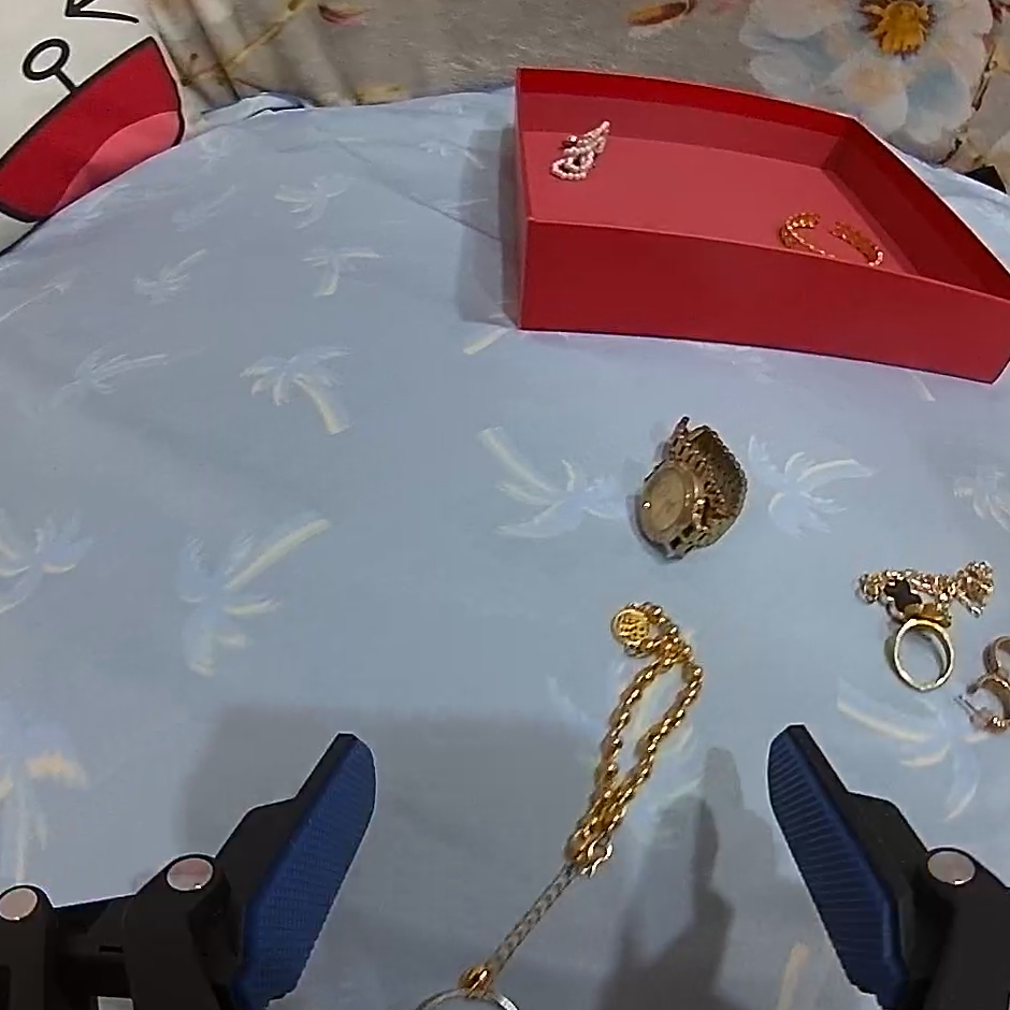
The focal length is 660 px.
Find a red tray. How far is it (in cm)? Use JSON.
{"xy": [664, 243], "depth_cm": 21.5}
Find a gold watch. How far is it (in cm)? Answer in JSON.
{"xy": [694, 495], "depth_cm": 16.9}
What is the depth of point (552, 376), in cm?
22.6
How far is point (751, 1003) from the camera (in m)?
0.107
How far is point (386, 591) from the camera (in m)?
0.161
